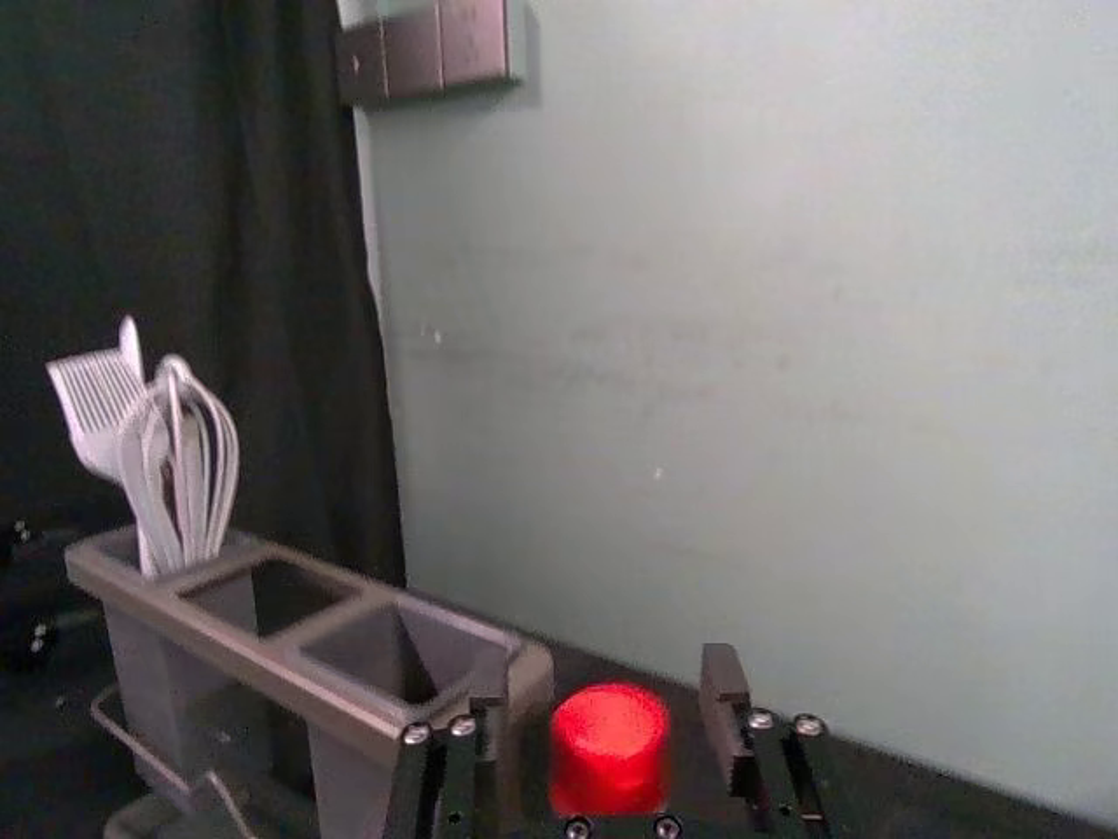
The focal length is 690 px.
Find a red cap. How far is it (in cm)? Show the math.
Pixel: (610, 754)
Opposite edges: (551, 749), (669, 749)
Apparent size = 669 - 551 = 118 px
Real size ≈ 3.1 cm
Distance from the camera = focal length × real size / apparent size = 690 × 3.1 / 118 = 18.1 cm
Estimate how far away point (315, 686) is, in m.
0.21
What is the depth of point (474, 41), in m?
0.74
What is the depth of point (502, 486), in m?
0.92
